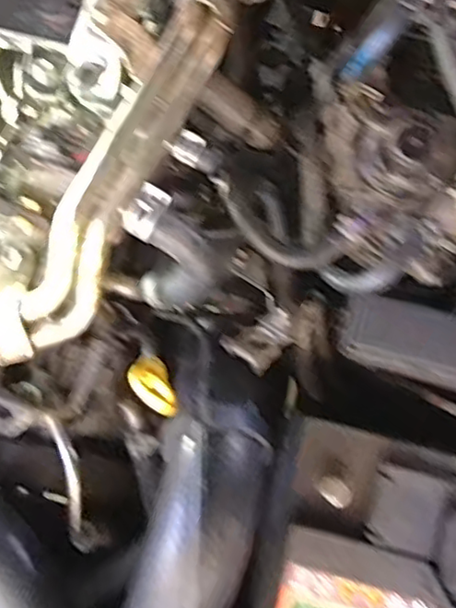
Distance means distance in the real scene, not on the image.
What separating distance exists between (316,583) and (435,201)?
0.912 ft

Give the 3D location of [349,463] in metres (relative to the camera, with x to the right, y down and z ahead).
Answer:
(0.090, 0.116, 0.497)

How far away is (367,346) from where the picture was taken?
501 mm

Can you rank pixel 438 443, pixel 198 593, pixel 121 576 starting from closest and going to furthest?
pixel 198 593, pixel 121 576, pixel 438 443

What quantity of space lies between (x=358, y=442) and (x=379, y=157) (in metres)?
0.218

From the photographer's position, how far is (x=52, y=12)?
43.1 cm

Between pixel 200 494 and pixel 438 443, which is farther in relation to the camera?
pixel 438 443

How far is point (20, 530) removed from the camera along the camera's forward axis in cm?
47.4

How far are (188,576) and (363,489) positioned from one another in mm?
147

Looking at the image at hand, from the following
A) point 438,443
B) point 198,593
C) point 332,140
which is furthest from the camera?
point 438,443

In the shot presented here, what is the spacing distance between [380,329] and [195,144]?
0.684 feet

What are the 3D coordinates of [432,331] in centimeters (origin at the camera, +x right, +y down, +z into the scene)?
(15.7, 1.9, 49.8)

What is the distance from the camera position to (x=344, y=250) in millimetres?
448

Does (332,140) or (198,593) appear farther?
(332,140)

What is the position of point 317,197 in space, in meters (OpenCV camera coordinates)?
(0.067, -0.080, 0.469)

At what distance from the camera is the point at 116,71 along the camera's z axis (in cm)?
42.1

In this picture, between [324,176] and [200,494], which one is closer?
[200,494]

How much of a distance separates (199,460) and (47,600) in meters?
0.145

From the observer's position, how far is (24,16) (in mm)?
431

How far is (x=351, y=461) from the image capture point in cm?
49.7

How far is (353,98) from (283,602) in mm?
362

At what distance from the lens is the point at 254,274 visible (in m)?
0.540

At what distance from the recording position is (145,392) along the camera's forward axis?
40.2 centimetres
